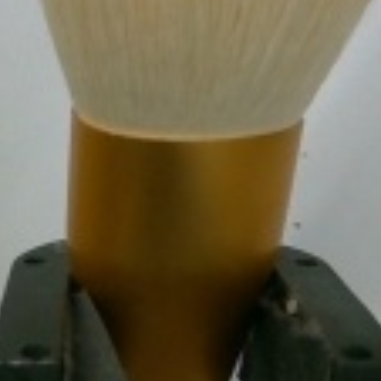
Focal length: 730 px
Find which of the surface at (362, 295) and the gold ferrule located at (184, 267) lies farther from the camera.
The surface at (362, 295).
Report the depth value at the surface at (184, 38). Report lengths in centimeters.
6.7 cm or so.
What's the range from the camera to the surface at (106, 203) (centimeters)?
It's 7.6 cm away.
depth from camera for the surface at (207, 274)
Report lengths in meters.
It's about 0.080 m away.
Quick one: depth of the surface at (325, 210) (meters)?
Its depth is about 0.187 m.
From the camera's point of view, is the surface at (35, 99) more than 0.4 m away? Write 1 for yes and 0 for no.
0
